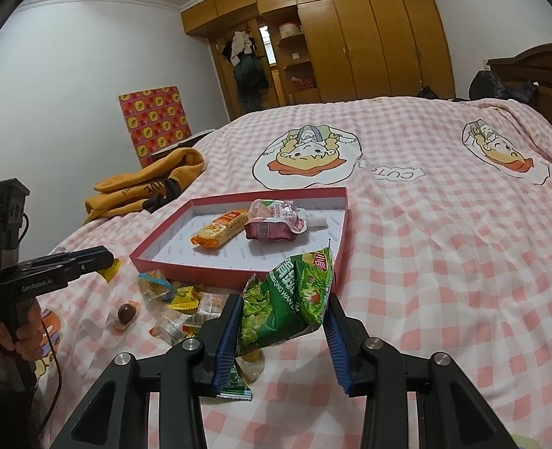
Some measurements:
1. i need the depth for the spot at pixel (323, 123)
Roughly 67.7 centimeters
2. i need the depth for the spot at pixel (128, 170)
Roughly 173.5 centimeters
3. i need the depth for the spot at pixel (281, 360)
Roughly 16.5 centimeters
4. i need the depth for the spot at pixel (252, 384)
Roughly 15.1 centimeters
